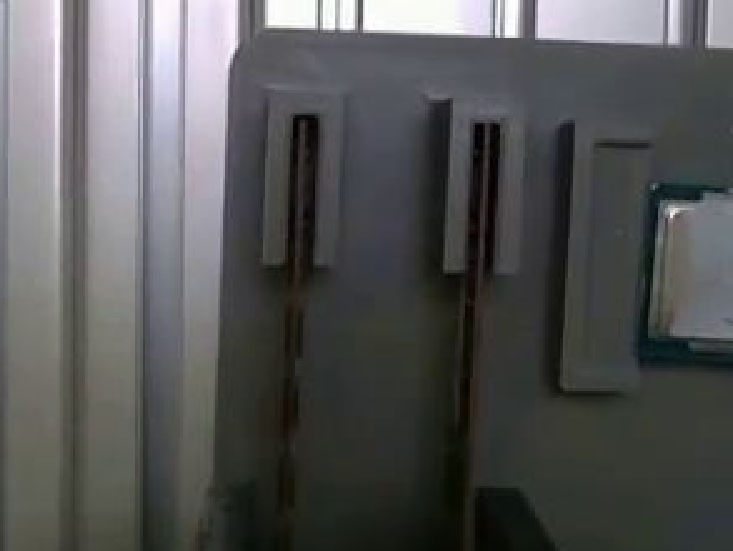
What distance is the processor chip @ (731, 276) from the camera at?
around 8.3 in
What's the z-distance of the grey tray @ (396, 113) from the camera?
around 8.3 in
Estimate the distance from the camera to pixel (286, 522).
around 8.6 in
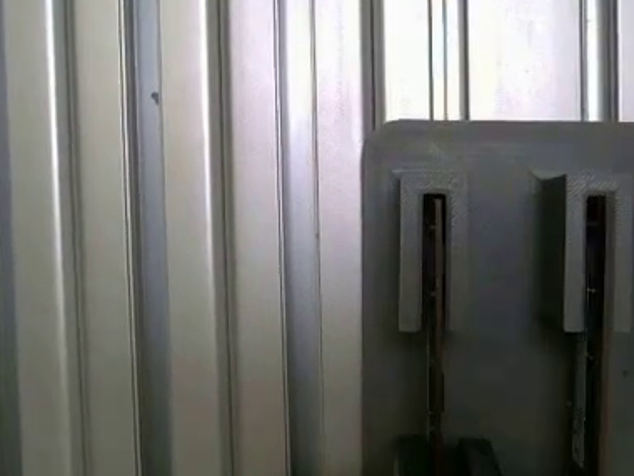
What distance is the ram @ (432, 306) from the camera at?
around 6.2 in
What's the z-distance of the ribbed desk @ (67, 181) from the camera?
around 7.0 in
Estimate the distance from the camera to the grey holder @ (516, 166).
around 6.1 in
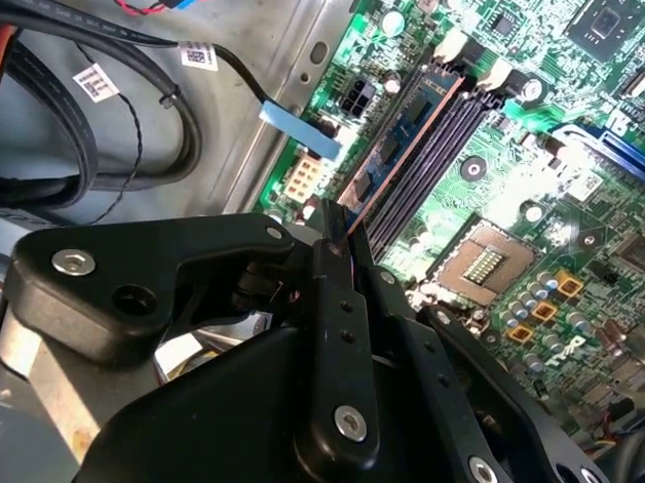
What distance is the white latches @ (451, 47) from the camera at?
around 5.8 in
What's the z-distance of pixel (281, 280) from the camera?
around 4.3 in
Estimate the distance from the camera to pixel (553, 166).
around 7.3 in
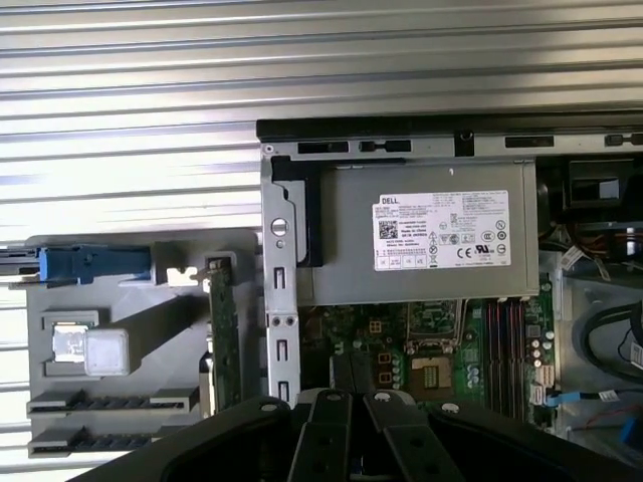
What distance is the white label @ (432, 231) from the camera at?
around 8.8 in
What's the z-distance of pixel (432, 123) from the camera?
around 8.3 in
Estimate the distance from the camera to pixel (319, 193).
around 8.3 in
